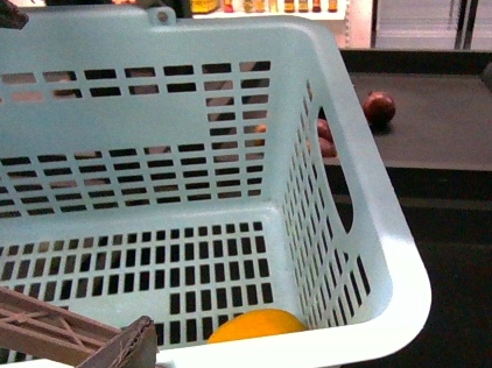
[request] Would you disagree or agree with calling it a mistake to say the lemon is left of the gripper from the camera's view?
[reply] Disagree.
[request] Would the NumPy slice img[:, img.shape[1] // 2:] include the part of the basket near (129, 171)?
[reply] No.
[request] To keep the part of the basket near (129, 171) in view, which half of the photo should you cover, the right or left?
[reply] Right.
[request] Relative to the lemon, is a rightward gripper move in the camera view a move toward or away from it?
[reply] Away from.
